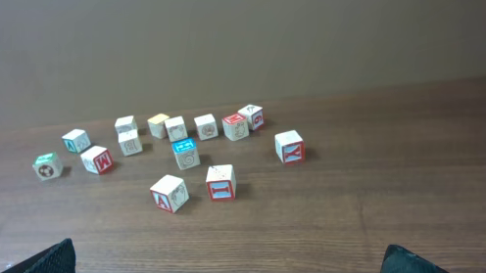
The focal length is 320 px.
Relative to the gripper in the camera image, which side does the blue-sided cube at (x=184, y=146) leave unoccupied, right or left?
[A] left [B] right
[B]
Which way should I slide the picture under the crop box to centre the pale cube at (x=169, y=190), left or right?
[A] right [B] left
[A]
